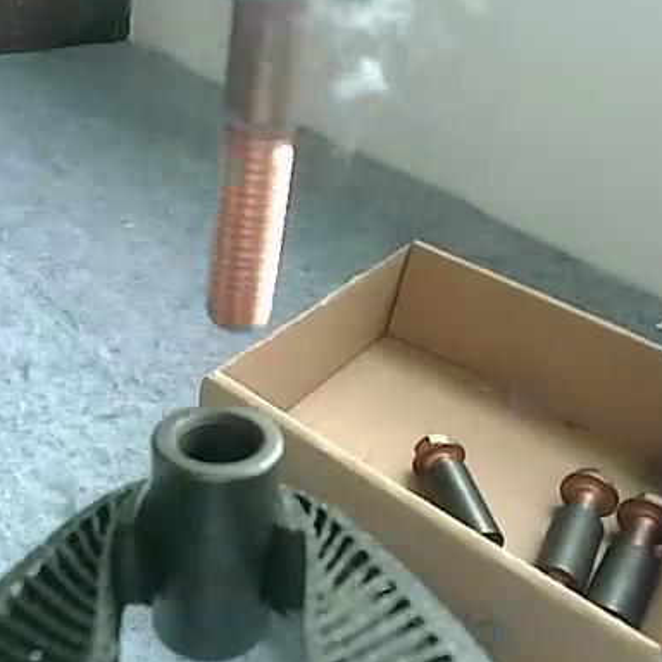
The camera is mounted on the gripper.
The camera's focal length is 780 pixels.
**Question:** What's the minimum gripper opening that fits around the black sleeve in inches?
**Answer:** Approx. 1.0 in

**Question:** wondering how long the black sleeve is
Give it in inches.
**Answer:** Approx. 1.5 in

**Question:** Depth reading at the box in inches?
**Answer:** Approx. 13.0 in

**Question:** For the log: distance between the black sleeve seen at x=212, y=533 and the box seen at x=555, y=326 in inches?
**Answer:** Approx. 10.2 in

